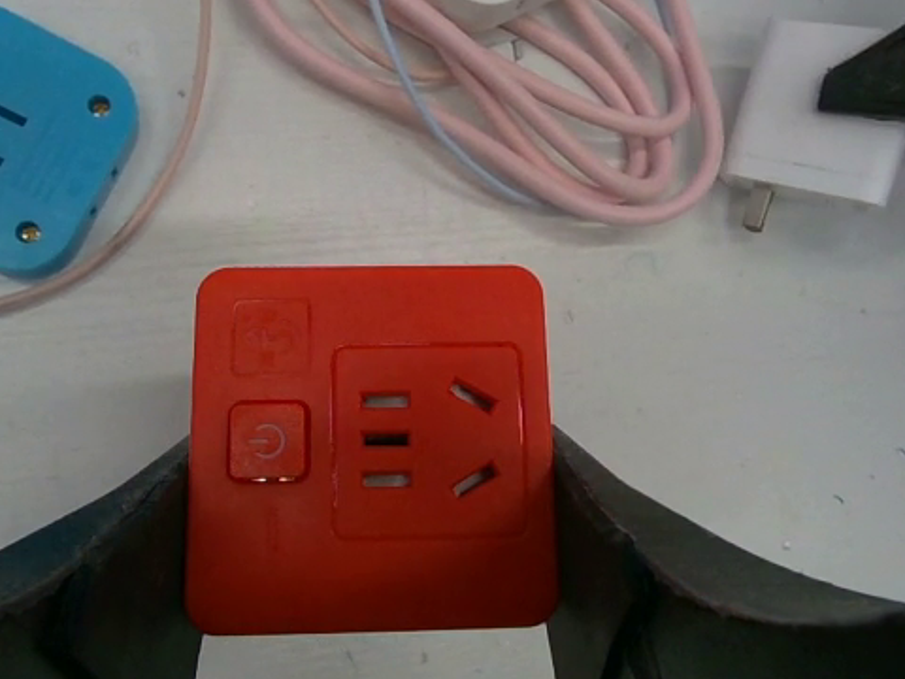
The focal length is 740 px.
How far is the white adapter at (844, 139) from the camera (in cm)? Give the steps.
Actual size ≈ 5.4 cm
Endpoints: (742, 107), (900, 157)
Size in pixels = √((900 - 742)² + (157 - 107)²) = 166 px
Depth = focal length · actual size / size in pixels = 740 · 5.4 / 166 = 24.1 cm
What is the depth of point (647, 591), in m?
0.074
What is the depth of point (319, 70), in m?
0.229
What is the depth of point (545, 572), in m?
0.113
